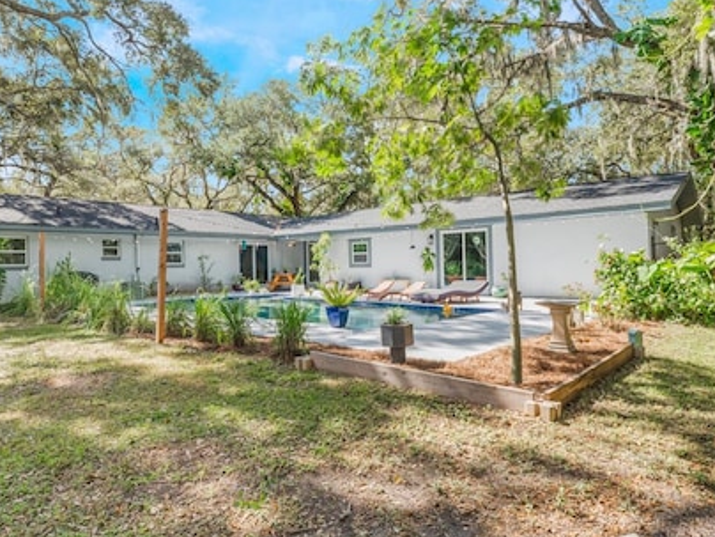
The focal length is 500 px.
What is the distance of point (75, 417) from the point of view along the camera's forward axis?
15.5ft

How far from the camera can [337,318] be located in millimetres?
9864

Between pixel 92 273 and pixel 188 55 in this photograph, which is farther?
pixel 92 273

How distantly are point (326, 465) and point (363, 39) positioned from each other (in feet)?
13.1

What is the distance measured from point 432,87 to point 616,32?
1001cm

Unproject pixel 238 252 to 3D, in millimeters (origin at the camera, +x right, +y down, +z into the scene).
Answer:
(-4838, -644, 19716)

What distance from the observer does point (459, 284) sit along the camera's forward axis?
45.1 feet

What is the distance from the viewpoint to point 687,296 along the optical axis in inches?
374

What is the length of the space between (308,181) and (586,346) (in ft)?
69.3

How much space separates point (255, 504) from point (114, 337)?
21.7 feet

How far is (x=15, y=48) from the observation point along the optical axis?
13.3 meters

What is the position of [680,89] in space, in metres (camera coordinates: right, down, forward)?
(7.53, -4.19, 11.87)

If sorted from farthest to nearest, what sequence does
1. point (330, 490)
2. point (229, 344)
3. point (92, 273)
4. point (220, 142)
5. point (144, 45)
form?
1. point (220, 142)
2. point (92, 273)
3. point (144, 45)
4. point (229, 344)
5. point (330, 490)

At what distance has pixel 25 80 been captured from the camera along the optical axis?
49.9ft

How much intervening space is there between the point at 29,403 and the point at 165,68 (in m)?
10.5

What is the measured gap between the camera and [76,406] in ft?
16.5

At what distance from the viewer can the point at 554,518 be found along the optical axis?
10.0 ft

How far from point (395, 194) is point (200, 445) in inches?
138

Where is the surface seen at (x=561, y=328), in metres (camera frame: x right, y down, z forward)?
(2.75, 0.81, 6.83)

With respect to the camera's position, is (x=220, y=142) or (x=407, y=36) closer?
(x=407, y=36)

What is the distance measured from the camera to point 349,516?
10.1 feet

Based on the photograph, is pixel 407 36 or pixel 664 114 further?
pixel 664 114

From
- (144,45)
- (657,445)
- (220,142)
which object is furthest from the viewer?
(220,142)
